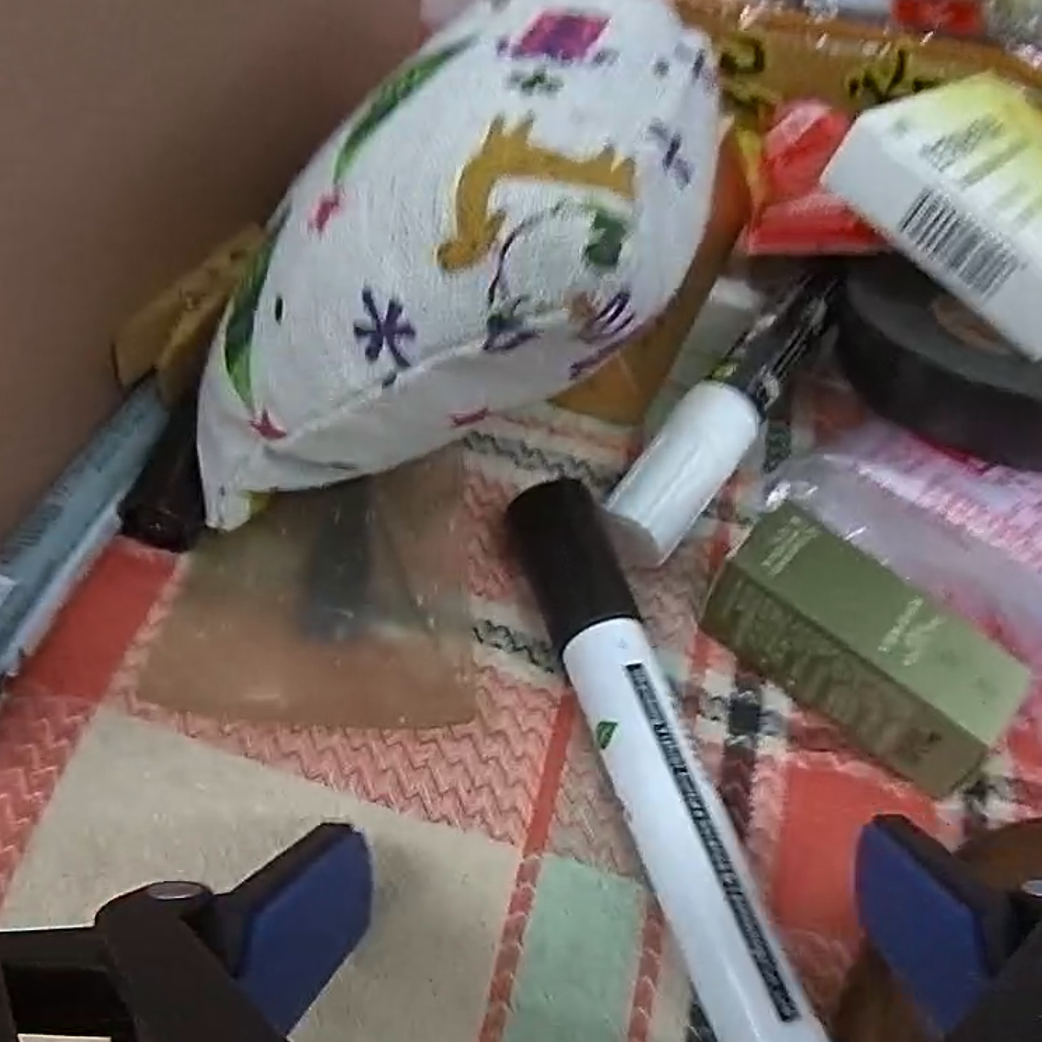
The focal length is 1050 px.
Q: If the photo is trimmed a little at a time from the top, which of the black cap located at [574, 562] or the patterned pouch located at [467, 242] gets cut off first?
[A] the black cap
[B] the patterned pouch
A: B
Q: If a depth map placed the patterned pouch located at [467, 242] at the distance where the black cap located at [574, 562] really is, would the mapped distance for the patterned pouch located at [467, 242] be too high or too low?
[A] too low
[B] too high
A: B
